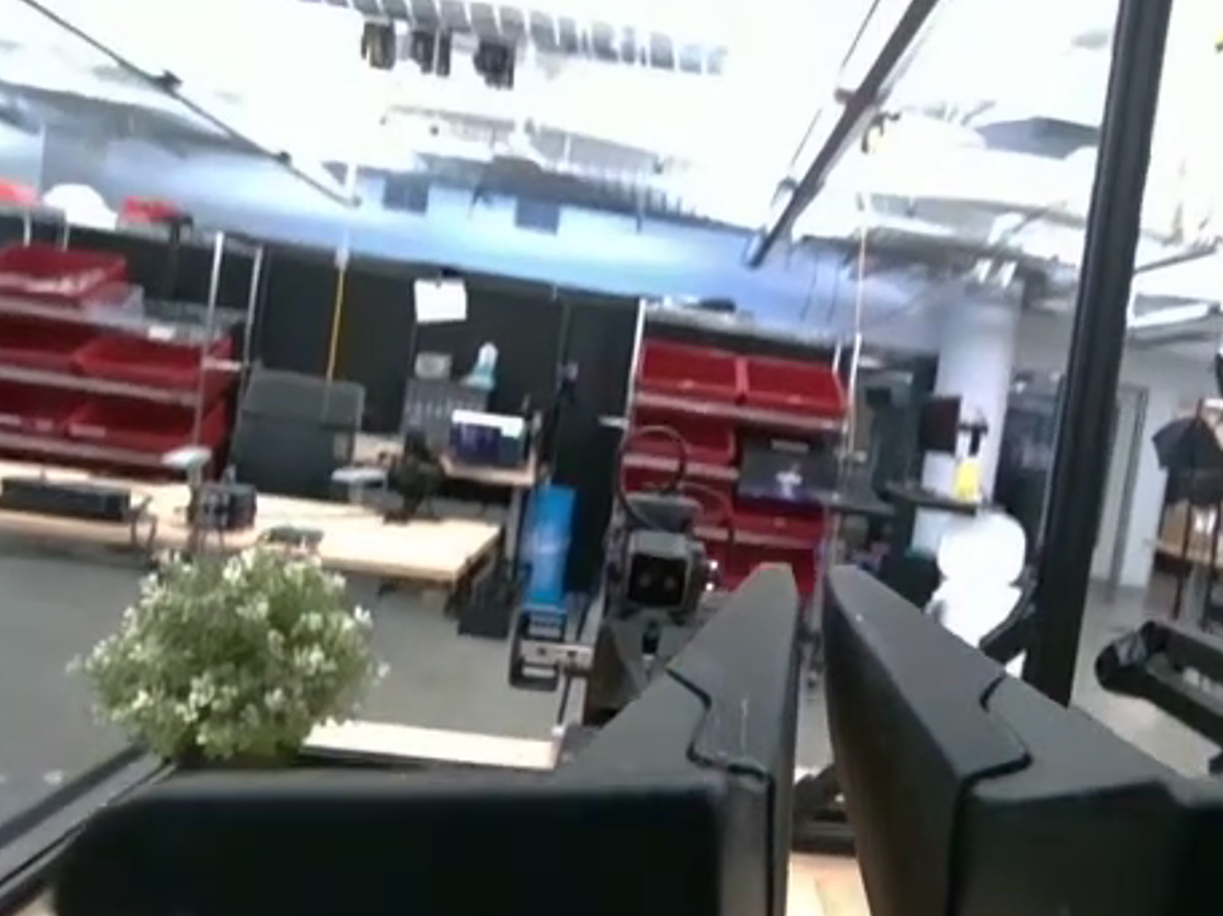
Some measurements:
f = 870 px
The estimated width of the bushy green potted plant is 0.161 m.
